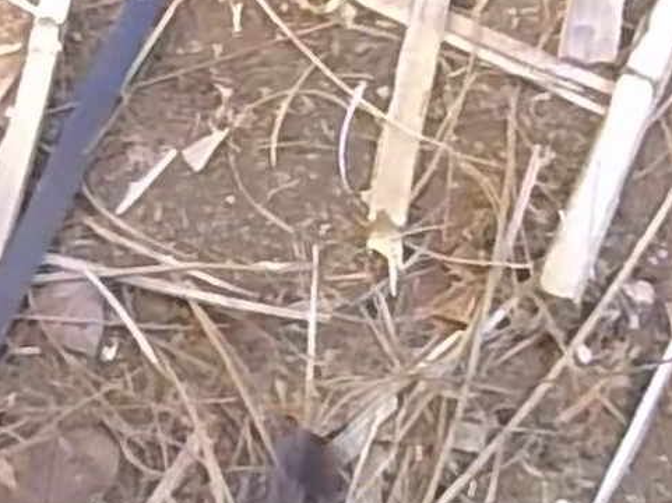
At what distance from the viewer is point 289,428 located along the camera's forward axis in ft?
2.070

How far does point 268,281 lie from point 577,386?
0.202 m

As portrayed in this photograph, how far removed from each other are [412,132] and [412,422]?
0.216 meters

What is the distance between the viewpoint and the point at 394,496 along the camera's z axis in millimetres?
617

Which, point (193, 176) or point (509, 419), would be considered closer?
point (509, 419)

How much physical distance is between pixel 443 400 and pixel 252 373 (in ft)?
0.381

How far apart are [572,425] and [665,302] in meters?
0.110

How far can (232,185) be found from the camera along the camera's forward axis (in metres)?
0.714

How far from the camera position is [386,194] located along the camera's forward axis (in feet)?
2.349

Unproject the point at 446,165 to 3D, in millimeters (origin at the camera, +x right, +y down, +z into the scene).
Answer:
(77, -60, 732)

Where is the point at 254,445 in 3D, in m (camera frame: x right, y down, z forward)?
(-0.048, 0.113, 0.629)

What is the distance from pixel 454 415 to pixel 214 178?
0.226 meters

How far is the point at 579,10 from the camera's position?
79.9cm

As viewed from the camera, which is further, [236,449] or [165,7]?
[165,7]

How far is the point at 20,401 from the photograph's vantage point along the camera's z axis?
0.622m

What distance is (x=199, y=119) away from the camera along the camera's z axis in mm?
739

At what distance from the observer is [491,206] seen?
718mm

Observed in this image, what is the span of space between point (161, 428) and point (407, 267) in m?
0.185

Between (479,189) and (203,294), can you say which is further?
(479,189)

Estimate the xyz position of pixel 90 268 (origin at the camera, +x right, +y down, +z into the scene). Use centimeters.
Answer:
(-15.7, 1.1, 66.7)

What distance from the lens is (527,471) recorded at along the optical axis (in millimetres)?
631
